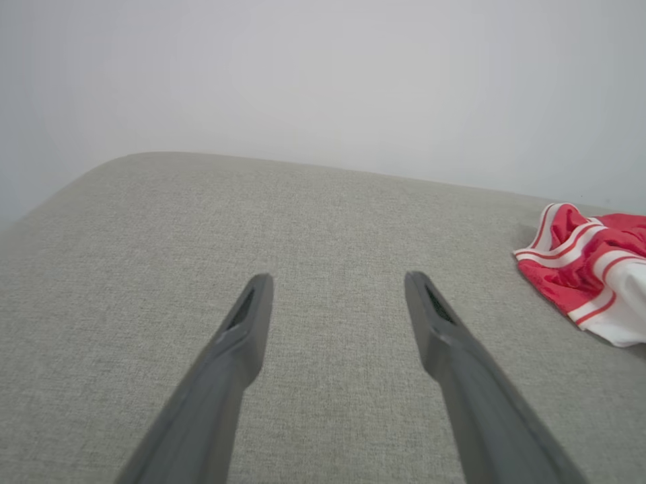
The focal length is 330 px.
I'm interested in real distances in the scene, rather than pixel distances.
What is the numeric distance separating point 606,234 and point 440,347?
290 mm

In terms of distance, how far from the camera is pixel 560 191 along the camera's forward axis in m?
0.634

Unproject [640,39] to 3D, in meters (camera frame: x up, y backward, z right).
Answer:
(0.327, -0.474, 0.513)

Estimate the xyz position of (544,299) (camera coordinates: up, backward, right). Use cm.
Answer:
(-4.9, -27.1, 18.7)

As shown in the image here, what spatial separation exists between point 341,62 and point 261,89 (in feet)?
0.449

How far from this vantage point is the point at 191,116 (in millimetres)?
568

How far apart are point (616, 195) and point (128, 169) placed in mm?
885

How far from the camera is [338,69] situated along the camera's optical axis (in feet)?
1.703

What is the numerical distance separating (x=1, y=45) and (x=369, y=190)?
2.033 ft

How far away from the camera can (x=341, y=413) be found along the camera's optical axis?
19.4 centimetres

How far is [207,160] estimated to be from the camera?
1.522 ft

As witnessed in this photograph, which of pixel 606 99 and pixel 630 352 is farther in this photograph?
pixel 606 99

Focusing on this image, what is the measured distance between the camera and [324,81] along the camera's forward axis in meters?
0.530

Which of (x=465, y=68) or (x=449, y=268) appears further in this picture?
(x=465, y=68)

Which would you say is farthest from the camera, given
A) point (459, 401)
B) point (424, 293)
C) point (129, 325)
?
point (129, 325)

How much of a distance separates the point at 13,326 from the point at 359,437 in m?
0.237

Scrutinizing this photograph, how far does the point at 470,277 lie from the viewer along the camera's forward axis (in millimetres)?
285

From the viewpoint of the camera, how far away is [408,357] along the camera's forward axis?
0.221 m

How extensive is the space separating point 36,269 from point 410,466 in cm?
30.8

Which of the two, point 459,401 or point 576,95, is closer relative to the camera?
point 459,401

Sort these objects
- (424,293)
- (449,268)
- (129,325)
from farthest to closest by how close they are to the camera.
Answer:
1. (449,268)
2. (129,325)
3. (424,293)

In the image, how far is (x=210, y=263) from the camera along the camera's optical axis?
0.917 ft

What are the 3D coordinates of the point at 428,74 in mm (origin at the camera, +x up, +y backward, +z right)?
(271, -518, 171)
